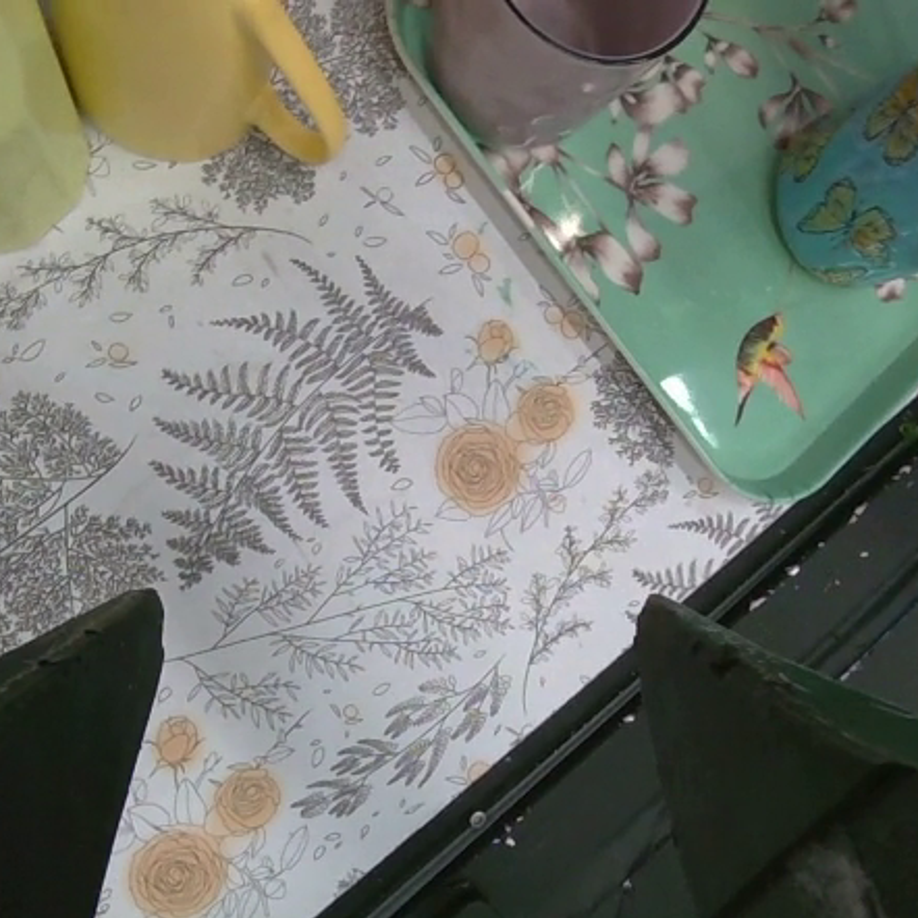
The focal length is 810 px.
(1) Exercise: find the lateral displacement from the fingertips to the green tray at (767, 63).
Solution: right 17.6 cm
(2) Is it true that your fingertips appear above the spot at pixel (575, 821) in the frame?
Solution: yes
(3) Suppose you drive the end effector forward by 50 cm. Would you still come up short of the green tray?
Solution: no
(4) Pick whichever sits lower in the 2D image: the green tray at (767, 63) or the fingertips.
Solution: the fingertips
